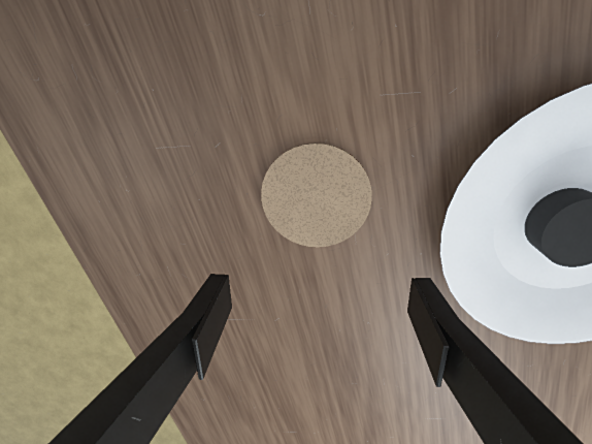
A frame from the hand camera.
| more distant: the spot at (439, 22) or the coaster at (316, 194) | coaster at (316, 194) |
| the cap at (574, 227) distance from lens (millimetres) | 215 |
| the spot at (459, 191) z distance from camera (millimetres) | 219 |
